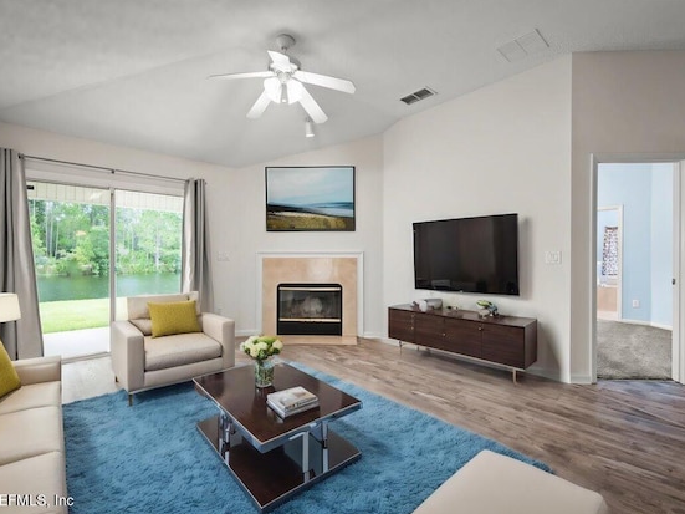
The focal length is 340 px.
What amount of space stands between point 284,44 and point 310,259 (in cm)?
296

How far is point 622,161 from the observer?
10.8 ft

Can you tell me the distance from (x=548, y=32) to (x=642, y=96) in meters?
1.17

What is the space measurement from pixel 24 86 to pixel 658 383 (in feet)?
20.7

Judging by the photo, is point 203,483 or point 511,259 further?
point 511,259

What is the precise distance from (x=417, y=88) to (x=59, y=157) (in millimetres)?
4158

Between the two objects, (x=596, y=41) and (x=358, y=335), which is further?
(x=358, y=335)

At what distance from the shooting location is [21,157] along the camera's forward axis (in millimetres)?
3584

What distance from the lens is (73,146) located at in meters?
3.97

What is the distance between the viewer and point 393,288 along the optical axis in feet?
16.0

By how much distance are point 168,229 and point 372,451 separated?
4.19m

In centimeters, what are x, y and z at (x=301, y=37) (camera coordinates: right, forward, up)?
(-35, 285, 182)

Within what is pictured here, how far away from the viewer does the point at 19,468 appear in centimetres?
136

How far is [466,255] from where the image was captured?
3919 mm

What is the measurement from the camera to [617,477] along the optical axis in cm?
197

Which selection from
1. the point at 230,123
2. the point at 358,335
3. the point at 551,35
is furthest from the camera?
the point at 358,335

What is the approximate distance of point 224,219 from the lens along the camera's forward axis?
526 cm

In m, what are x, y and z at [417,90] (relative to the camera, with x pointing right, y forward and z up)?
(0.83, 3.85, 1.86)

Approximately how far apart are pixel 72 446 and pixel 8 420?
585 mm

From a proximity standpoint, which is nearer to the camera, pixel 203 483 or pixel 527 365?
pixel 203 483

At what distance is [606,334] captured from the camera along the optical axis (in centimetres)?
514

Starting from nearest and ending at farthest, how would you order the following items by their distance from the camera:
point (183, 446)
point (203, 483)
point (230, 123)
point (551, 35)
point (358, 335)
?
point (203, 483) → point (183, 446) → point (551, 35) → point (230, 123) → point (358, 335)

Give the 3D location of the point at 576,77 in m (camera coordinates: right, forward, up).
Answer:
(2.19, 3.27, 1.68)
